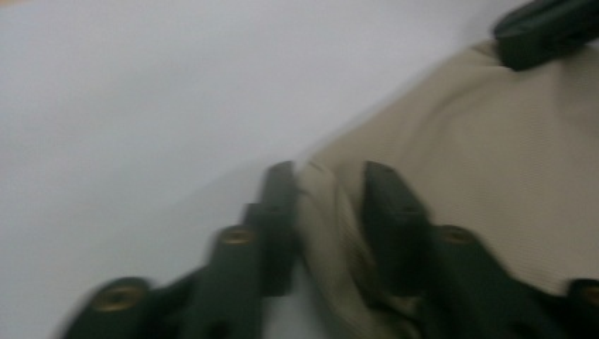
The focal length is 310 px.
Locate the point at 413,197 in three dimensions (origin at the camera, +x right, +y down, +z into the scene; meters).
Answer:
(0.030, 0.007, 0.079)

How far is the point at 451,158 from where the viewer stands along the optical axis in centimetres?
11.3

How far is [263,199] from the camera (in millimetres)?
79

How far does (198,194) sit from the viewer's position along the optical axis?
0.340 feet

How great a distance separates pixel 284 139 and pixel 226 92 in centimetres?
3.2

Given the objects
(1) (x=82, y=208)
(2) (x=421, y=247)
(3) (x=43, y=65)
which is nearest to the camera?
(2) (x=421, y=247)

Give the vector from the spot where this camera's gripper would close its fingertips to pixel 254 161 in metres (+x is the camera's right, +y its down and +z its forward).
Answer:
(-0.027, -0.009, 0.001)

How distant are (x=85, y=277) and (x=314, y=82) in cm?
10.9

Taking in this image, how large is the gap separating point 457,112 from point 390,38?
5.7cm

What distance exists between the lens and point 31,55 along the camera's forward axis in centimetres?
11.9

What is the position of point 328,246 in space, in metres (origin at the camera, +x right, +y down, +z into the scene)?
(0.008, 0.022, 0.085)

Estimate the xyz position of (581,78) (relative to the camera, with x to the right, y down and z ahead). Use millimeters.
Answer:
(152, -48, 163)

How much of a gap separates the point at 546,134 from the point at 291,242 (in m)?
0.125

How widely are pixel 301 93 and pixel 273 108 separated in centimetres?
1.5

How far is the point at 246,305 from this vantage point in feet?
0.166

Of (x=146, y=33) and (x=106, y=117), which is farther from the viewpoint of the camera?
(x=146, y=33)

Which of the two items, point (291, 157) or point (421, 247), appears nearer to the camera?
point (421, 247)

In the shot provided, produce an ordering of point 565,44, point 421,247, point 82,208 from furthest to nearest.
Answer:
point 565,44
point 82,208
point 421,247

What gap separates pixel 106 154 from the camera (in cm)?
10.5

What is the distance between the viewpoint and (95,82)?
11.8 cm

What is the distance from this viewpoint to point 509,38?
0.502 ft

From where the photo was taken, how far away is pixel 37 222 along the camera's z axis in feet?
0.302

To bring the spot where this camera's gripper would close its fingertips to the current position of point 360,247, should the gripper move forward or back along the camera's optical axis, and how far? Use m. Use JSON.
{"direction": "back", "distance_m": 0.026}

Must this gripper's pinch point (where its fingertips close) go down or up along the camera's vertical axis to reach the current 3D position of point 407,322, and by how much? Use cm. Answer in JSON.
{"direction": "down", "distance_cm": 3.3}

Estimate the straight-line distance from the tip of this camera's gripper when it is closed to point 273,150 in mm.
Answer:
25

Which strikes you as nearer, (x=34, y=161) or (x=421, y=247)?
(x=421, y=247)
